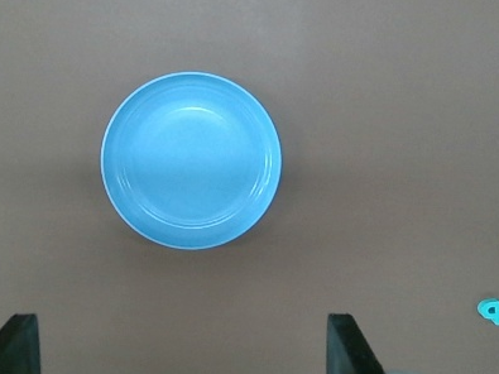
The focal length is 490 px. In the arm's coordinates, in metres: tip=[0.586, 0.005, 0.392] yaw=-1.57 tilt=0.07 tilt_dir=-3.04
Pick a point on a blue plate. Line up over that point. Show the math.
Blue plate: pixel (191, 158)
Where the gripper would land: (203, 142)
Error right in the image ≈ -0.014 m
Error up in the image ≈ -0.018 m
Image right, in the arm's axes = (cos(yaw), sin(yaw)) = (cos(-1.57), sin(-1.57)) = (0.001, -1.000)
Image up, in the arm's axes = (-sin(yaw), cos(yaw)) = (1.000, 0.001)
Move = error right × image right + error up × image up = -0.014 × (0.001, -1.000) + (-0.018) × (1.000, 0.001) = (-0.018, 0.014) m
Target = tip + move = (0.586, 0.005) + (-0.018, 0.014) = (0.568, 0.019) m
Length of the move = √((-0.018)² + 0.014²) = 0.023 m
Lined up to begin with (within 0.02 m)? 0.023 ≥ 0.02, so no
